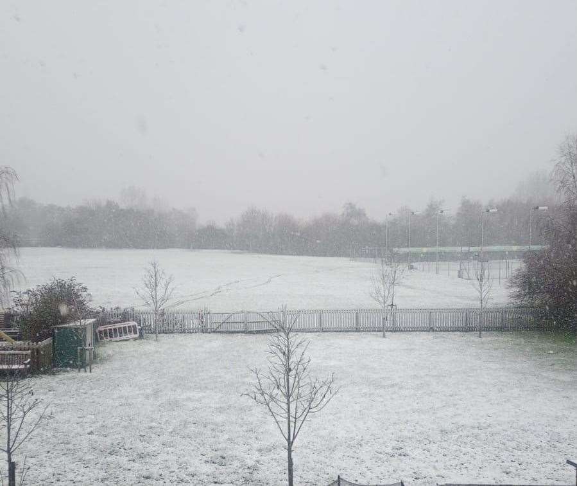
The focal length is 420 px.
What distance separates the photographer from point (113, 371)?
16.5 meters

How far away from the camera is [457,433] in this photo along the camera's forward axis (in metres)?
11.1

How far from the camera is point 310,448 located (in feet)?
34.3

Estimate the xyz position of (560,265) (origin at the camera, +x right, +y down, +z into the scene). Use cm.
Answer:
(1455, 118, 2238)

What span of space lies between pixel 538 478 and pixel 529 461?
29.8 inches

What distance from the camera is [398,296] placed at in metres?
35.6

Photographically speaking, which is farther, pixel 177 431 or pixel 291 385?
pixel 291 385

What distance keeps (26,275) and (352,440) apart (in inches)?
1867

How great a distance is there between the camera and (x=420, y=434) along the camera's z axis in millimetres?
11062

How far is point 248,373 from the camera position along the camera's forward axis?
16.3 m

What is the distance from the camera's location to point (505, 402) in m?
13.1

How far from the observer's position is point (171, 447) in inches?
413

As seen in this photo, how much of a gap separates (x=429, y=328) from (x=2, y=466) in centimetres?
2006

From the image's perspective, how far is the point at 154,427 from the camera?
38.0 ft

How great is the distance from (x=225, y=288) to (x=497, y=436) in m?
32.5

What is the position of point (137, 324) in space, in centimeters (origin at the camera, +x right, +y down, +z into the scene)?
(-810, 440, 2248)

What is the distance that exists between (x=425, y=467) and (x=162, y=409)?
7.70 metres

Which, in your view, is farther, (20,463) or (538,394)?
(538,394)

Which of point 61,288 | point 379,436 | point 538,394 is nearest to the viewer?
point 379,436

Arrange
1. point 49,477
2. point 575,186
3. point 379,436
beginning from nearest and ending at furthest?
1. point 49,477
2. point 379,436
3. point 575,186

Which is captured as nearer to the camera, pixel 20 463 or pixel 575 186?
pixel 20 463

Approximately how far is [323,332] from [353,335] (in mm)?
1667

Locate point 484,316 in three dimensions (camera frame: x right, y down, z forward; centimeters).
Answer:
(1101, 413, 2355)
